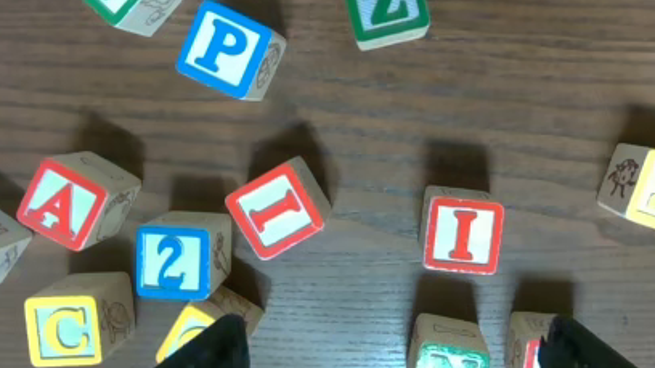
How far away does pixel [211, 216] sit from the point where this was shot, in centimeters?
23.9 cm
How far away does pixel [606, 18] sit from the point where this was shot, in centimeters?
21.3 cm
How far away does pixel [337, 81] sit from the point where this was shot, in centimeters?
23.1 cm
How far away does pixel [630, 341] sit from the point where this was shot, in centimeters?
23.4 cm
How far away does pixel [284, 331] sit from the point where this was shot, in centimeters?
25.2 cm
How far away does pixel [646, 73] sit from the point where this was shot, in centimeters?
21.5 cm
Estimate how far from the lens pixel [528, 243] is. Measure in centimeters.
23.2 cm
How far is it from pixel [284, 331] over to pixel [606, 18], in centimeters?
20.4 cm
